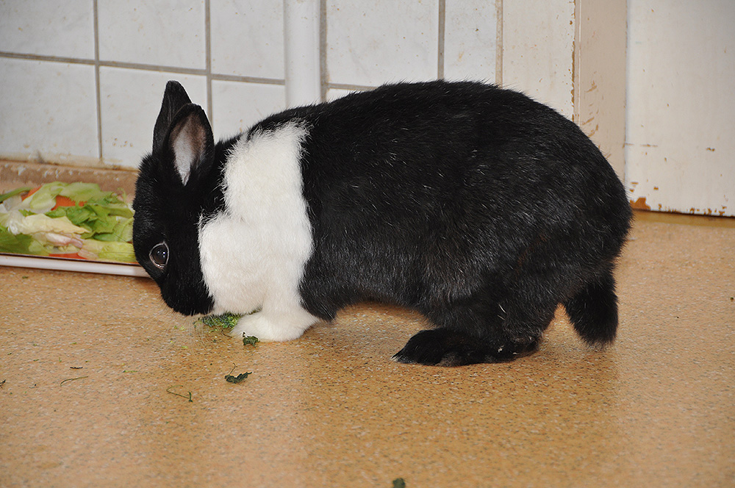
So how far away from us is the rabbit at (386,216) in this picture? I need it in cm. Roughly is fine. Close to 75cm.
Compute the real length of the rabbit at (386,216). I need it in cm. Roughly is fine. It comes to about 33cm.
